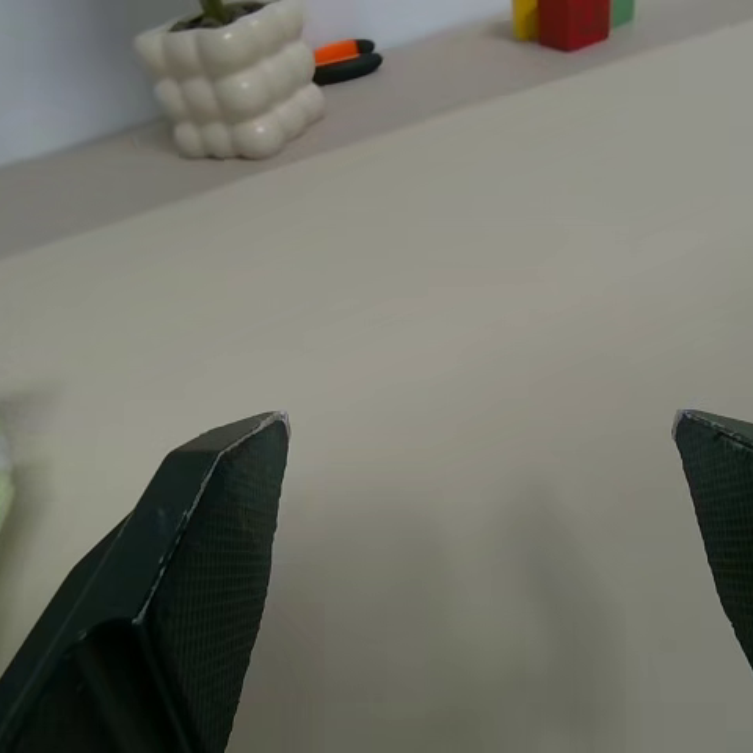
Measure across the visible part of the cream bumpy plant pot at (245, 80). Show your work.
Real span: about 10.7 cm
Edges: (162, 107), (313, 59)
Span in pixels = sqrt((313 - 162)^2 + (107 - 59)^2) = 158 px
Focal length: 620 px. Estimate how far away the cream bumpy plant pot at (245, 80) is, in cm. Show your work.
Depth = focal length * real span / span in pixels = 620 * 10.7 / 158 = 42.0 cm
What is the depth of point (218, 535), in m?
0.071
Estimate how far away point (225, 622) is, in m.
0.071
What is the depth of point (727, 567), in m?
0.086
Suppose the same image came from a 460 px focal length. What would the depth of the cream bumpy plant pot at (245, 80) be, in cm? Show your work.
Depth = focal length * real span / span in pixels = 460 * 10.7 / 158 = 31.2 cm
